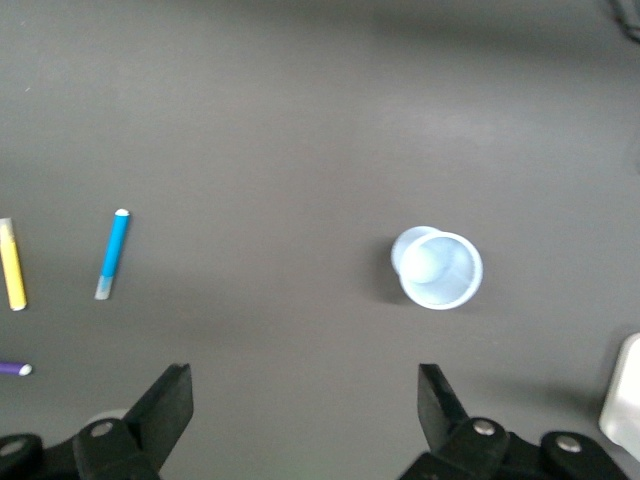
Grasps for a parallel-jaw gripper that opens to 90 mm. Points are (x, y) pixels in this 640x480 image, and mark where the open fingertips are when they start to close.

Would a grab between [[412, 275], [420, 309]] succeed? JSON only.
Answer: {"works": false, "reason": "slips"}

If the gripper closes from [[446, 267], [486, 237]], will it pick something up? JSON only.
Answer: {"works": true}

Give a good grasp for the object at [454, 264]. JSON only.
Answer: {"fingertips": [[401, 308], [424, 273]]}

